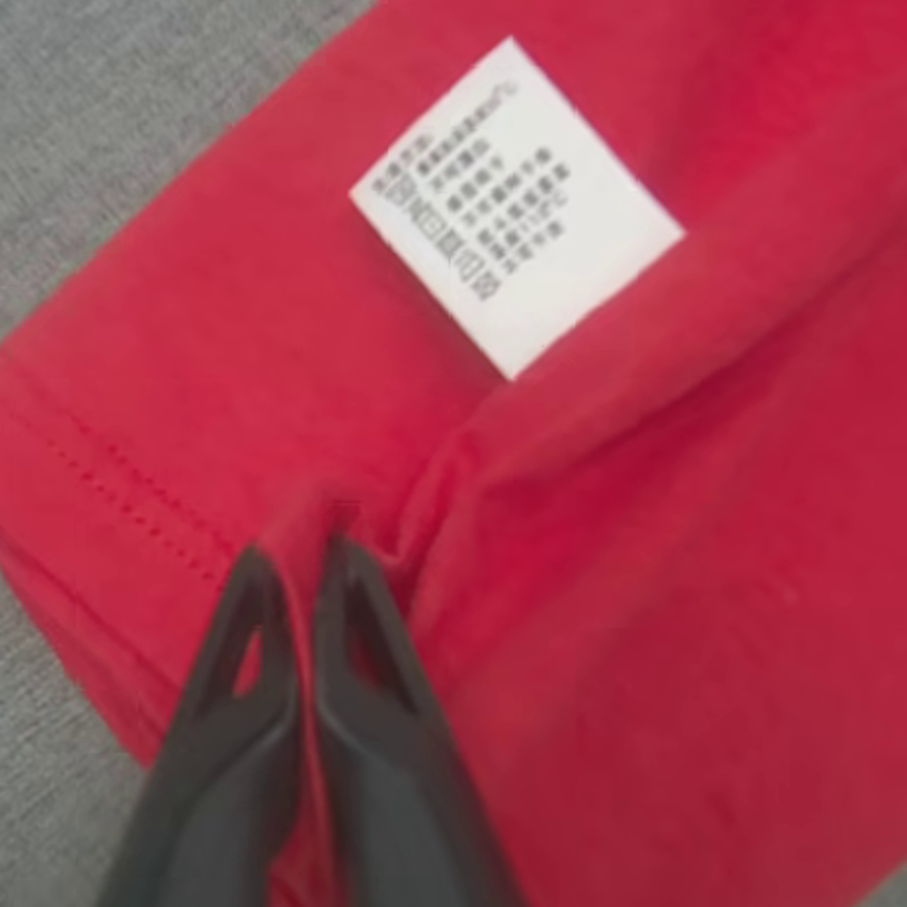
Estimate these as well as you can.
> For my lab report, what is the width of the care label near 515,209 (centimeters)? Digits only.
3
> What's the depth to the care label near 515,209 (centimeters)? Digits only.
11
